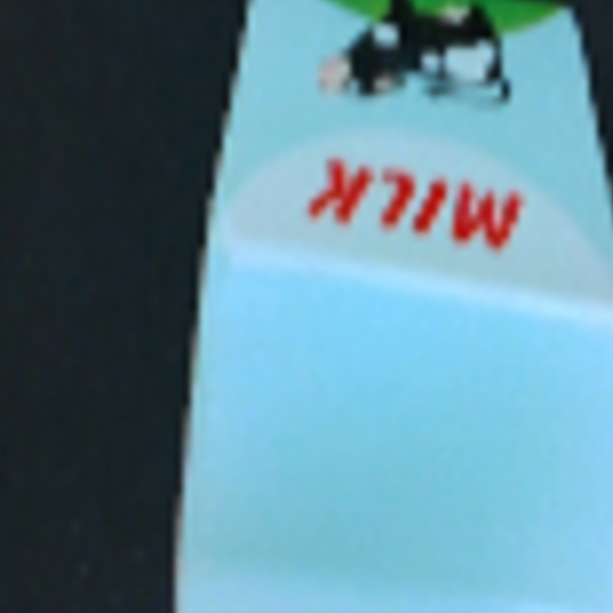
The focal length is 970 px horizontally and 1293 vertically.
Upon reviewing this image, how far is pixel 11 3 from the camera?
135 mm

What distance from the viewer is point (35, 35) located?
137 mm

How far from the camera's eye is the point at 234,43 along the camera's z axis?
0.452ft

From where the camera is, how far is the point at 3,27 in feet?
0.45

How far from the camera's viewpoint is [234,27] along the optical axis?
0.449 feet

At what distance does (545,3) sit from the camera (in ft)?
0.44

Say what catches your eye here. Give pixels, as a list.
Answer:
- milk (402, 354)

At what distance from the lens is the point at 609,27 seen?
137mm

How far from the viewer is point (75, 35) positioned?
0.450ft
